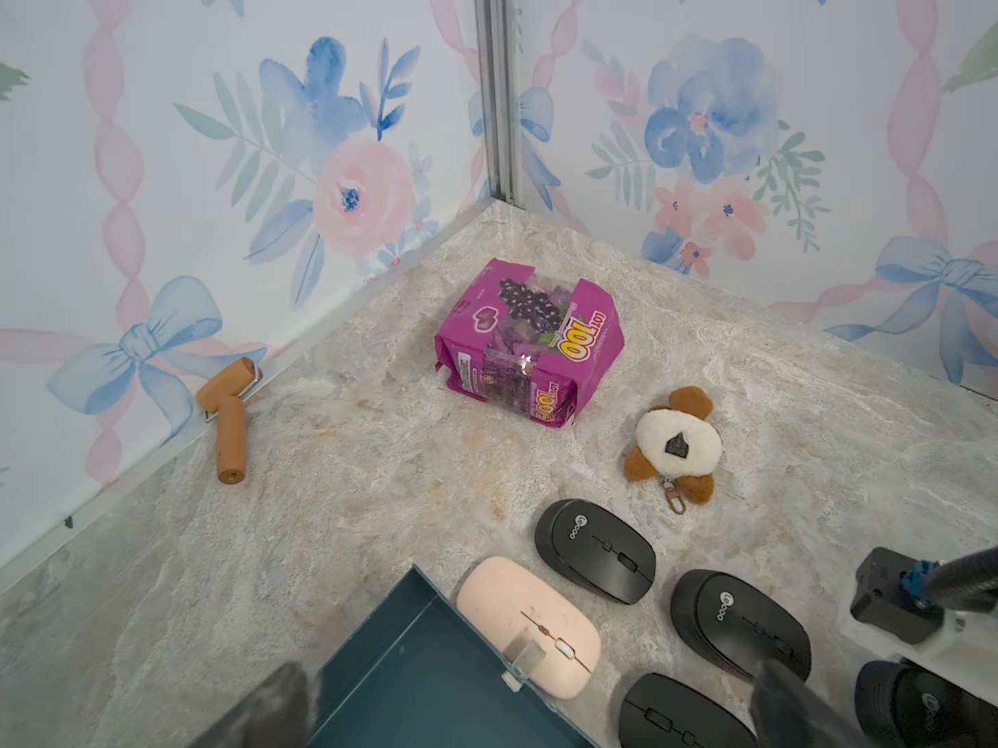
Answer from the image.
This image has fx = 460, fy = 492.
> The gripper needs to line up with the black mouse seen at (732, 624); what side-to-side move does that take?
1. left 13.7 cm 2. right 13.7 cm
2. right 13.7 cm
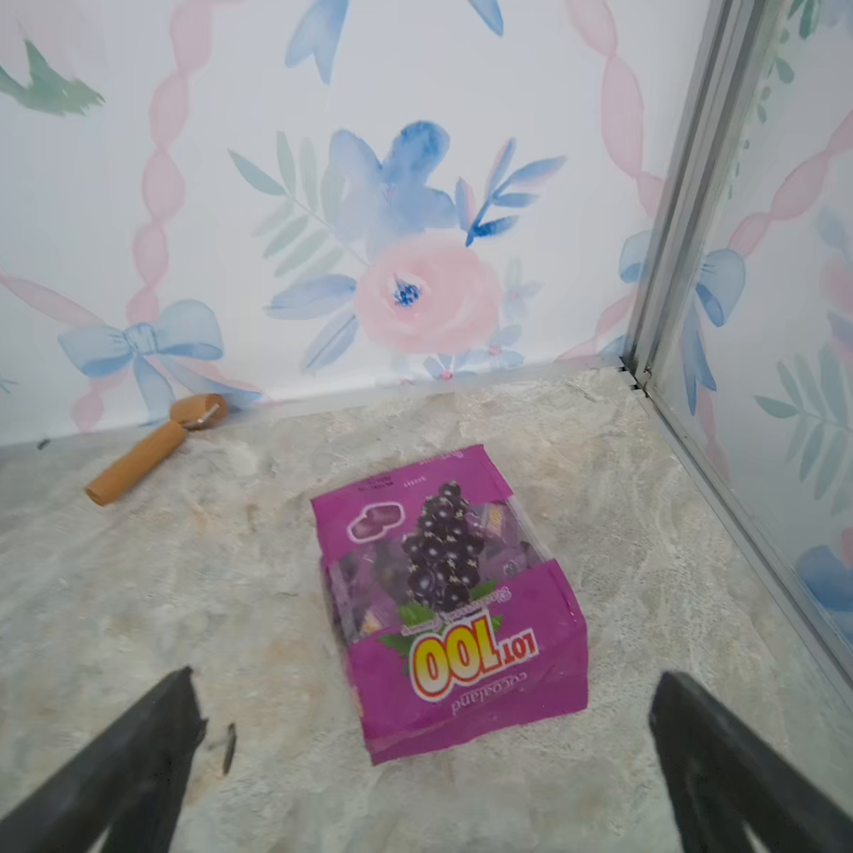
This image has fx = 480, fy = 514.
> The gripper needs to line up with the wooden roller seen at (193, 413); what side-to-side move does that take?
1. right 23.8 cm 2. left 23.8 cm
2. left 23.8 cm
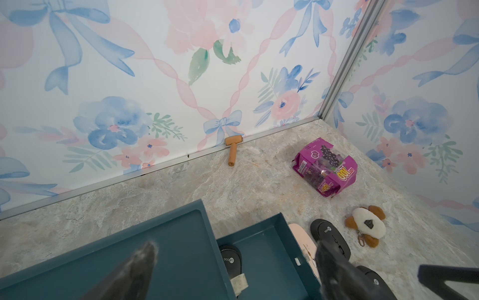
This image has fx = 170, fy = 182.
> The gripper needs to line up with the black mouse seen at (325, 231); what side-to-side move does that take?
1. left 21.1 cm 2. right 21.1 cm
2. right 21.1 cm
